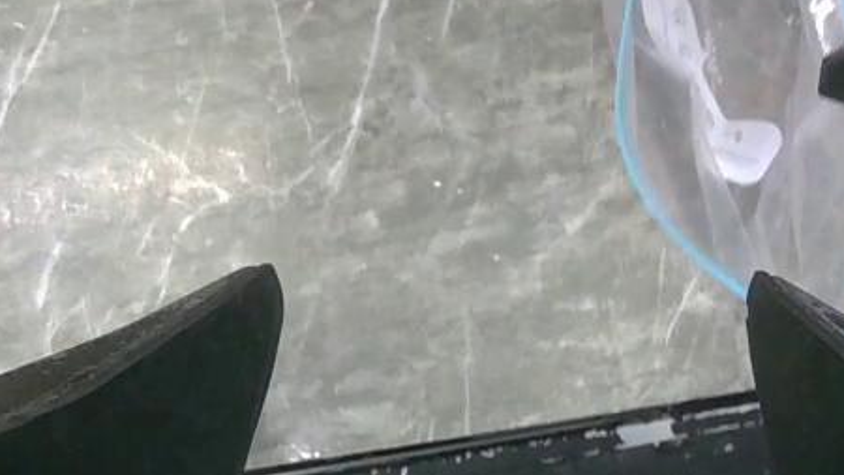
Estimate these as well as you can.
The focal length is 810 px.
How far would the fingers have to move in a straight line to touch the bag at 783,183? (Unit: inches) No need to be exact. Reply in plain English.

The distance from the fingertips to the bag at 783,183 is 12 inches.

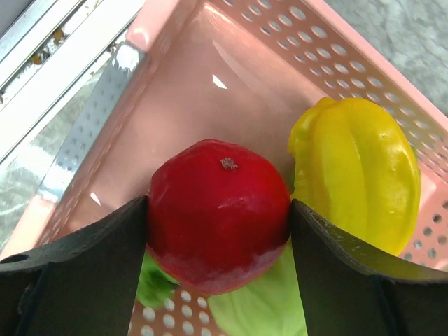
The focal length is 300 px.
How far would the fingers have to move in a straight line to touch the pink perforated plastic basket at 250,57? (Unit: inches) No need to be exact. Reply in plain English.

The distance from the fingertips to the pink perforated plastic basket at 250,57 is 5 inches.

